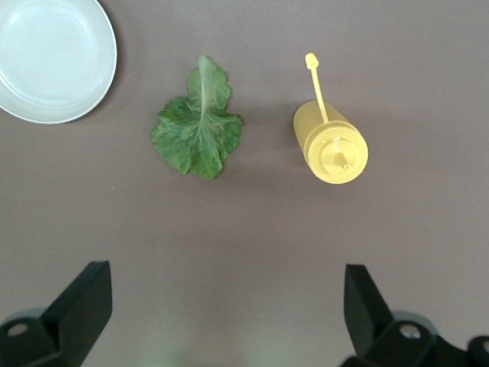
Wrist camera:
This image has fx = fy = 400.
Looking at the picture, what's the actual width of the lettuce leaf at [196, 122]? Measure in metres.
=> 0.110
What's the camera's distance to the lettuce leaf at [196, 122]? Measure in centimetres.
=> 54.4
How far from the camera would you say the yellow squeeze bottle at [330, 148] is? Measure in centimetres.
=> 39.5
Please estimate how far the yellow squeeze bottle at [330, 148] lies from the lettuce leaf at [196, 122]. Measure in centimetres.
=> 21.7
